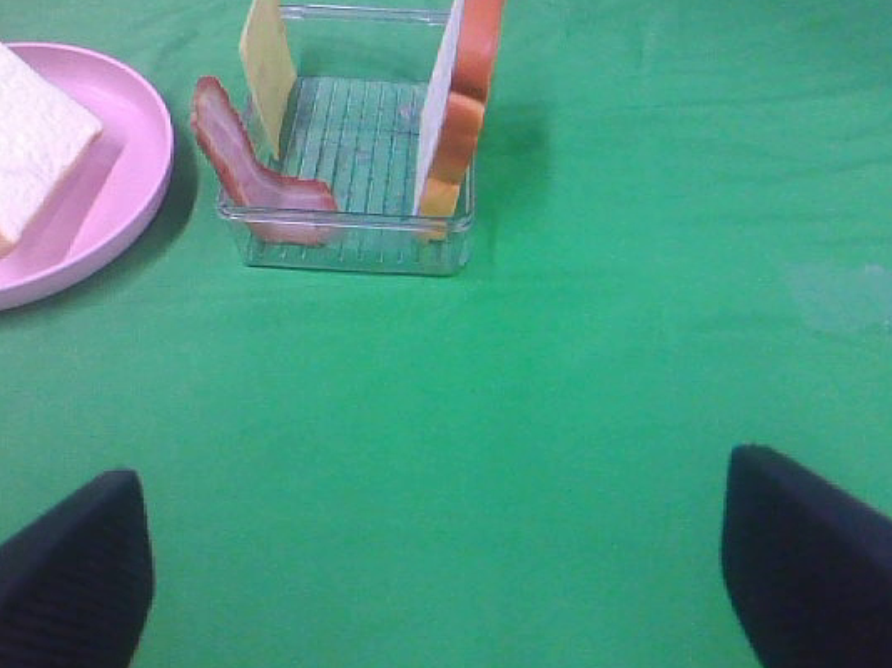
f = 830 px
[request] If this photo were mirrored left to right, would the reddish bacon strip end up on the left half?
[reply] no
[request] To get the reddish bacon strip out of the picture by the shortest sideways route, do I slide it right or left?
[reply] left
